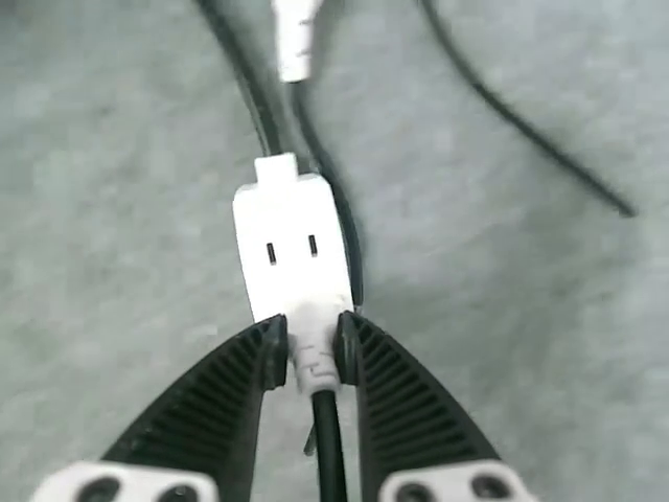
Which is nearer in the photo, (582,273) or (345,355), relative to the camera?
(345,355)

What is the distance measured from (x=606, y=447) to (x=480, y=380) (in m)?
0.068

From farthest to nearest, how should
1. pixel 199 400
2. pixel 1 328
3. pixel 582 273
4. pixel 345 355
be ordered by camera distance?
pixel 582 273
pixel 1 328
pixel 345 355
pixel 199 400

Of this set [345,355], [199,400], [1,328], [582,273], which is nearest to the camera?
[199,400]

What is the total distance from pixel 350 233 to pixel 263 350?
5.1 centimetres

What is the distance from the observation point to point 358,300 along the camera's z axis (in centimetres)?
15.3

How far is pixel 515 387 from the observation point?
174 millimetres

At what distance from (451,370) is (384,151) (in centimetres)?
8.1

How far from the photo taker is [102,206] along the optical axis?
132 mm

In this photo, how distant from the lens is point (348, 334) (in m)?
0.119

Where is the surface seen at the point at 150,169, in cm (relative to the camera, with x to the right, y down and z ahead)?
(-5.4, -2.3, 13.2)

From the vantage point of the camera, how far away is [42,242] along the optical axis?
13.2 cm

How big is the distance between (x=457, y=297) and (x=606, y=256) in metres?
0.056

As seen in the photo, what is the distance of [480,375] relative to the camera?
170 mm

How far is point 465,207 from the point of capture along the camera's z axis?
0.152 m

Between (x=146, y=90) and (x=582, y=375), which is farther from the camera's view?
(x=582, y=375)

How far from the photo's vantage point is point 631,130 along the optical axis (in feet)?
0.506

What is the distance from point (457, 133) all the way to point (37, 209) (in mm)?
122

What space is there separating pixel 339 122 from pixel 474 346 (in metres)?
0.090

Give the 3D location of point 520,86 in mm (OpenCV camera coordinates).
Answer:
(53, -50, 144)

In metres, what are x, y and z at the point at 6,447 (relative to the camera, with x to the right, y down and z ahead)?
(-0.106, 0.061, 0.146)

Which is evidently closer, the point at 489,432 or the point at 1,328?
the point at 1,328

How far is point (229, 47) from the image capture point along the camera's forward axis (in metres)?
0.126
